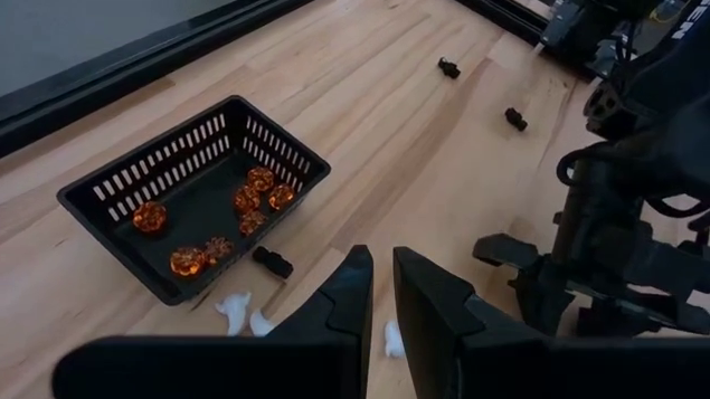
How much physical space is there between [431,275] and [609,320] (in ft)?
0.96

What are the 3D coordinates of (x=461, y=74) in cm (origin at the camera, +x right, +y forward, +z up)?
(15.4, 52.3, 18.1)

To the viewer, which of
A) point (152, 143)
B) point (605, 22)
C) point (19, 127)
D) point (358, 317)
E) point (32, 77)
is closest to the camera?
point (358, 317)

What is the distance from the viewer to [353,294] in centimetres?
7.3

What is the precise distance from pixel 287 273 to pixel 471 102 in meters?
0.35

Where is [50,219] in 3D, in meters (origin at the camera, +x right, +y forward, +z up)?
(-0.232, 0.274, -0.015)

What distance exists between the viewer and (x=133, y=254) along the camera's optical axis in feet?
0.89

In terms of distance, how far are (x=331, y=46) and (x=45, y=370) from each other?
437mm

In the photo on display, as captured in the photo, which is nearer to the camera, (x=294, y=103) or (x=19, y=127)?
(x=19, y=127)

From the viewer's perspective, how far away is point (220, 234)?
301mm

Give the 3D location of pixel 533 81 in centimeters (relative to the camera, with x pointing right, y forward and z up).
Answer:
(28.0, 56.4, 18.6)

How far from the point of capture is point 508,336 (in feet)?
0.19

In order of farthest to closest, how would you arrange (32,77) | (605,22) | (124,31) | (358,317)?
(605,22)
(124,31)
(32,77)
(358,317)

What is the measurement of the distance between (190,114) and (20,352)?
0.23 metres

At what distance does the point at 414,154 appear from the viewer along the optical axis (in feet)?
1.34

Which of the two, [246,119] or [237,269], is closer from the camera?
[237,269]

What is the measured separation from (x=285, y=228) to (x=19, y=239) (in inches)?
7.53

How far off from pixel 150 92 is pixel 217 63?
3.29 inches

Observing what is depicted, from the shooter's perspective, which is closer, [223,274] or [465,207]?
[223,274]

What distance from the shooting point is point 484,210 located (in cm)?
38.7

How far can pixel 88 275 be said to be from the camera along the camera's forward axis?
0.26 metres

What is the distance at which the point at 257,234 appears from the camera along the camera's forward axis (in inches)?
10.04

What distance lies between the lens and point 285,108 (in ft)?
1.31
